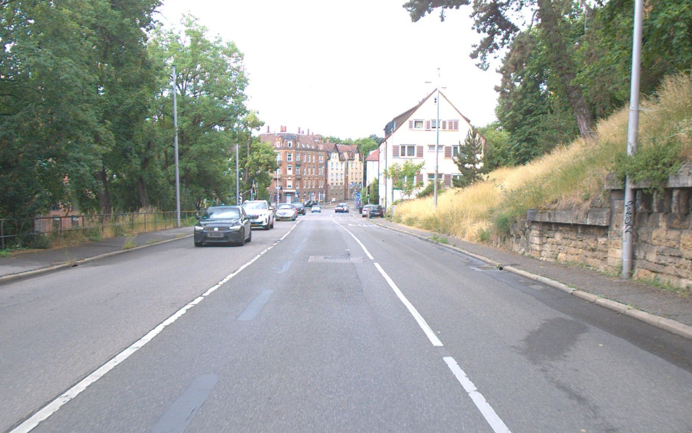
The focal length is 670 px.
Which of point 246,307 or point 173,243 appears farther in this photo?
point 173,243

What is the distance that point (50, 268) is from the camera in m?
15.9

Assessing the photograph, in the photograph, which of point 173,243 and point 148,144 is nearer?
point 173,243

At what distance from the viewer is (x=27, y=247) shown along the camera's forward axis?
20032mm

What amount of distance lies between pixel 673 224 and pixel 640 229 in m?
1.11

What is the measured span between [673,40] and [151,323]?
10628 mm

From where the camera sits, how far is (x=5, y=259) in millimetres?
16761

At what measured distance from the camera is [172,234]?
103 ft

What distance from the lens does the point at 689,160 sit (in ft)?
36.6

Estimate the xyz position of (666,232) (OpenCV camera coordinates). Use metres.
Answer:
(5.80, 0.27, 12.09)

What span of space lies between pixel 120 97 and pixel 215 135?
2229 cm

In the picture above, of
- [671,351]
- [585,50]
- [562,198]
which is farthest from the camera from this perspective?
[585,50]

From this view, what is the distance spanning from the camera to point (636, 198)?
12.9m

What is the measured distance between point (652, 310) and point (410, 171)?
183 ft

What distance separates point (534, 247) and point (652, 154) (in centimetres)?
743

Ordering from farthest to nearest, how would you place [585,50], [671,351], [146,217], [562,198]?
[146,217] → [585,50] → [562,198] → [671,351]

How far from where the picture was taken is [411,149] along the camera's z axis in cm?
7347

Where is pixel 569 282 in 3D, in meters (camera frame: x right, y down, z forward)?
(4.36, 1.22, 13.08)

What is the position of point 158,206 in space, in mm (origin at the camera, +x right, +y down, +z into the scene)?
(-11116, -562, 39593)

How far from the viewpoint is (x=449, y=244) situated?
2531cm

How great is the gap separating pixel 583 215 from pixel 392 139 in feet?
192

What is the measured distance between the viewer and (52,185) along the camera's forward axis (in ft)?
74.9

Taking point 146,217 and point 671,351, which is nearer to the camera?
point 671,351
